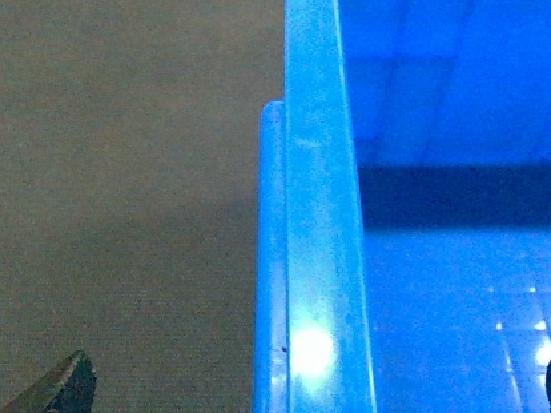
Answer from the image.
From where the picture was taken, the point at x=459, y=80 is about 27.4 cm away.
In the comparison between the point at x=332, y=235 and the box at pixel x=478, y=321, the closer to the camera is the point at x=332, y=235.
A straight line from the grey table at pixel x=37, y=188 to the box at pixel x=478, y=321 would be 27.4 cm long.
Relative to the camera, the grey table at pixel x=37, y=188 sits at a depth of 34.2 cm.
The point at x=144, y=189 is at a depth of 34.1 cm.
From the viewpoint of this photo, the point at x=545, y=324 is 27.1 cm away.
